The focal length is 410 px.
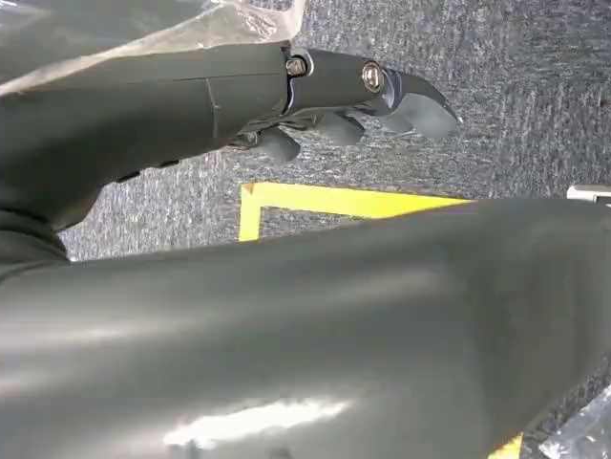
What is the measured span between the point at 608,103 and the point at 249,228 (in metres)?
0.58

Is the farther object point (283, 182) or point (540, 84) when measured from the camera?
point (283, 182)

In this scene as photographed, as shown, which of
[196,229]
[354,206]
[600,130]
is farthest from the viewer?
[196,229]

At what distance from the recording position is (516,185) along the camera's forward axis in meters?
0.53

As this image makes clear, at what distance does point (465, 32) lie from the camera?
1.811ft

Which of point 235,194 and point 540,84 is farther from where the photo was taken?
point 235,194

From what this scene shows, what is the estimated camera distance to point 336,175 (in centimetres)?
66.7

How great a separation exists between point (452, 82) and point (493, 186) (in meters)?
0.16

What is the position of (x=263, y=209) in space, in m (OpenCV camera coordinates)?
(-0.074, -0.035, 0.743)

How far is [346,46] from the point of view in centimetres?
64.2

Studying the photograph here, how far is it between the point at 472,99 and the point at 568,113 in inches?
4.87

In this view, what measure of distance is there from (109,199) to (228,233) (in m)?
0.34

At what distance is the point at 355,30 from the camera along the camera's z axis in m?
0.63

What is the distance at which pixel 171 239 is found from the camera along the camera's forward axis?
862 mm

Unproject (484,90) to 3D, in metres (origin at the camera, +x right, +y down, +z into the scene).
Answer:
(0.247, -0.192, 0.544)

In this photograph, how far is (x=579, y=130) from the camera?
0.49 metres

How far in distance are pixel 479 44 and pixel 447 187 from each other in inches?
7.91

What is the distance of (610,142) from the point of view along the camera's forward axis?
0.48 meters

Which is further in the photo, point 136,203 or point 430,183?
point 136,203

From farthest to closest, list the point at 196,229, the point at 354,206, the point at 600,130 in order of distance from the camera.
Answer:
the point at 196,229 > the point at 354,206 > the point at 600,130

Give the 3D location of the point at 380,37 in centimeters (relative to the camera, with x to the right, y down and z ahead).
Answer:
(11.4, -29.1, 61.3)

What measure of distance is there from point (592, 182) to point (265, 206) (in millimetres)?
502

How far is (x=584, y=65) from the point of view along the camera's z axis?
484mm
